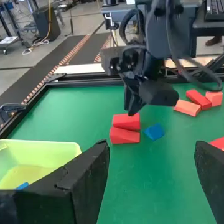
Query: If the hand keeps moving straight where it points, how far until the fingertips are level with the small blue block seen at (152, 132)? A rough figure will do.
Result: 304 mm
